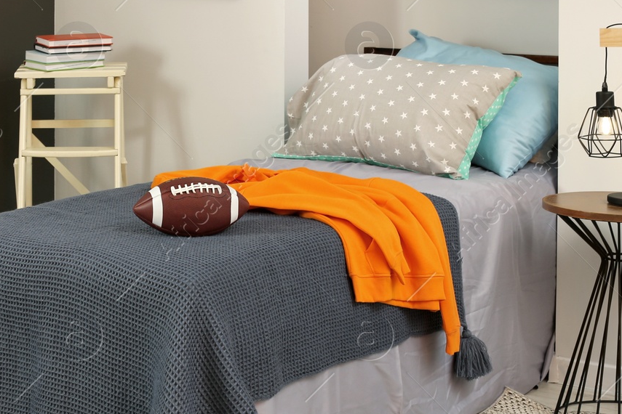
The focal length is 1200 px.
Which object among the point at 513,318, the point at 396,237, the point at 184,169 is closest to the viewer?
the point at 396,237

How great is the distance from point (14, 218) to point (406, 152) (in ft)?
4.04

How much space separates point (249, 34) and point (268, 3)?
0.14 meters

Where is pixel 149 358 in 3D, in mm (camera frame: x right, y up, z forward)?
(-346, -326, 2570)

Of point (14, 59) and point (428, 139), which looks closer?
point (428, 139)

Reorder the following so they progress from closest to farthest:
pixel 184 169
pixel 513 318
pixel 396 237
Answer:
pixel 396 237
pixel 513 318
pixel 184 169

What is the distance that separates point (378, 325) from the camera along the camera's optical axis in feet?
10.1

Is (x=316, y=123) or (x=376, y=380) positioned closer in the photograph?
(x=376, y=380)

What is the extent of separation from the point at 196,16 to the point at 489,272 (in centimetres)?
169

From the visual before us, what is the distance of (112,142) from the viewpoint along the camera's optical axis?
4.83 meters

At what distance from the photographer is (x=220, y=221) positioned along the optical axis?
291 centimetres

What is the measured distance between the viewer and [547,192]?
3.79m

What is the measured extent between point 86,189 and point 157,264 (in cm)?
227

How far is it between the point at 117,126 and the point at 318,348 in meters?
1.76

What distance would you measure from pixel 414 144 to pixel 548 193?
48 centimetres

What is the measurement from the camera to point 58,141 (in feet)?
15.9

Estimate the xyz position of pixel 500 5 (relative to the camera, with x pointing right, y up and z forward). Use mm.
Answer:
(671, 716, 4316)

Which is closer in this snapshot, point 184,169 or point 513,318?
point 513,318

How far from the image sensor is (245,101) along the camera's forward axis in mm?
4474

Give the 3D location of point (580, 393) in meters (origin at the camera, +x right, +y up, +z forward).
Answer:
(0.78, -0.54, 3.58)

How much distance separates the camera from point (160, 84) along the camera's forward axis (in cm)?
469

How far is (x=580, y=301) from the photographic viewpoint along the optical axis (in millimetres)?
3781

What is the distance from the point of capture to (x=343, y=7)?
4.68 metres
